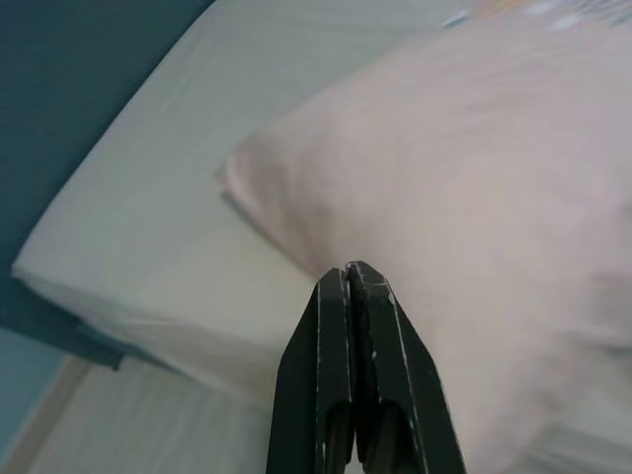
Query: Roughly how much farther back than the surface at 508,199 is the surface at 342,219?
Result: around 5.3 cm
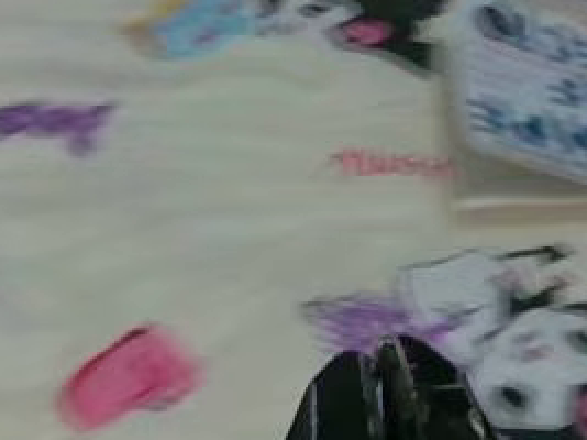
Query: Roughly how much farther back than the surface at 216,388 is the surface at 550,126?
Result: around 15.2 cm
